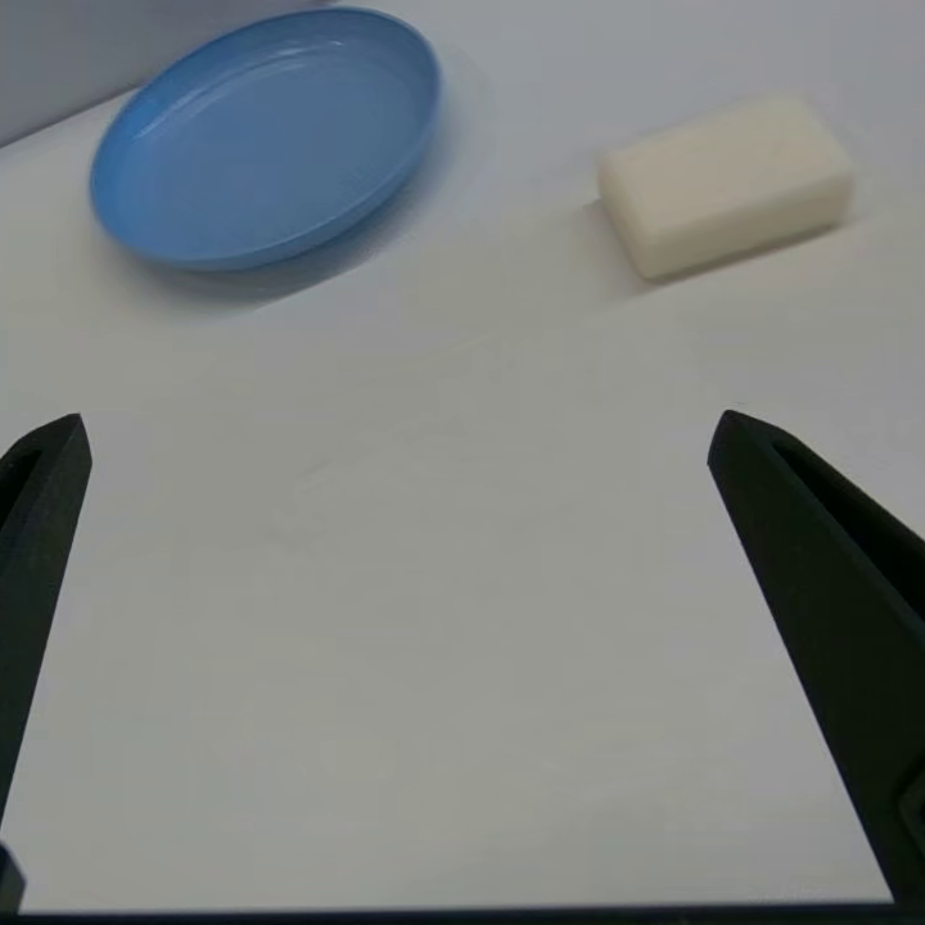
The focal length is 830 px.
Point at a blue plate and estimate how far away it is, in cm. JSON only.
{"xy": [265, 143], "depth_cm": 47.0}
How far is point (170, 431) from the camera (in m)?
0.387
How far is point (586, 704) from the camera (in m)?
0.273
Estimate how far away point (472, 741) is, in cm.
27.9
